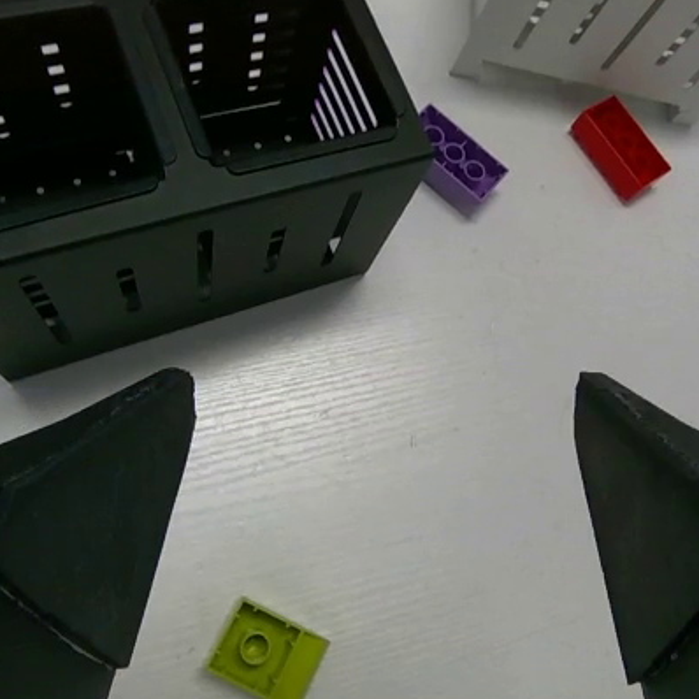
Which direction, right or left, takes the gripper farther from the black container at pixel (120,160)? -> right
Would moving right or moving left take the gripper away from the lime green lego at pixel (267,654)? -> right
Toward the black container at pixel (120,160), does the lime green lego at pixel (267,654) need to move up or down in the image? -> up
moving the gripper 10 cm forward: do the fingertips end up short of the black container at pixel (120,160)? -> yes
